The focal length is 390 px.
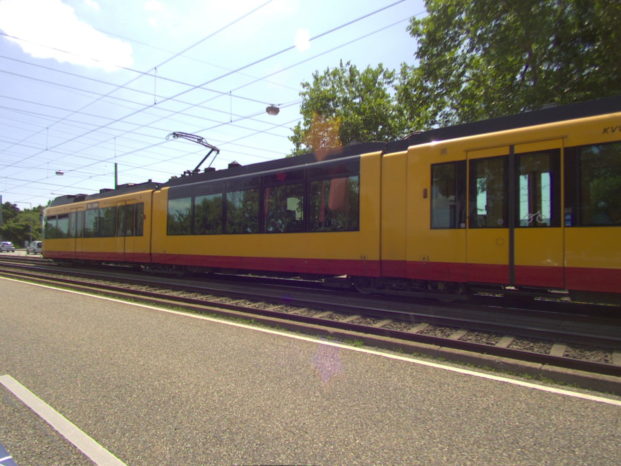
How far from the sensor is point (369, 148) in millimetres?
9164

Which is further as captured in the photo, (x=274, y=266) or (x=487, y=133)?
(x=274, y=266)

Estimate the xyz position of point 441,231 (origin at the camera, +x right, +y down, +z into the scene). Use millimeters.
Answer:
(2634, -24, 8093)

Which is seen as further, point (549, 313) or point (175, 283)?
point (175, 283)

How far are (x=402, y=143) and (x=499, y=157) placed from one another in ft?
6.68

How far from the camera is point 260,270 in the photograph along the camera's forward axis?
11.4m

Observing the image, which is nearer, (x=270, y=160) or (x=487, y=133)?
(x=487, y=133)

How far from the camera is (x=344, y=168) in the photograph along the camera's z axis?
9.44 m

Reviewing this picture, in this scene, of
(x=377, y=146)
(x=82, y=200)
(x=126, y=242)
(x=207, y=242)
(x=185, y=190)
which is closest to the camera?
(x=377, y=146)

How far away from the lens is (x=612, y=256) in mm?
6520

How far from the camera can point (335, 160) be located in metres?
9.54

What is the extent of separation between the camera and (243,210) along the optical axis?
15153 millimetres

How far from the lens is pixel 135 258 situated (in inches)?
600

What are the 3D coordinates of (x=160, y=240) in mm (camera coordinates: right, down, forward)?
(-5641, 273, 14150)

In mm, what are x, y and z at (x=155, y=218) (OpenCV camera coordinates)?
(-6029, -527, 14552)

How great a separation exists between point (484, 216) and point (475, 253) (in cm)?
70

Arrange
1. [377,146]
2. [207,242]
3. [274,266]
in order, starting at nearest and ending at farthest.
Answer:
1. [377,146]
2. [274,266]
3. [207,242]

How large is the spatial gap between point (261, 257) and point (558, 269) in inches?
274

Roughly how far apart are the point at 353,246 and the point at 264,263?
115 inches

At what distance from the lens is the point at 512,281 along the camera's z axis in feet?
24.1

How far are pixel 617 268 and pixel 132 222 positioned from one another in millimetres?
15053

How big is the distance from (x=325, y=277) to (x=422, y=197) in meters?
3.16

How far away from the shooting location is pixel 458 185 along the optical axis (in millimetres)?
7955
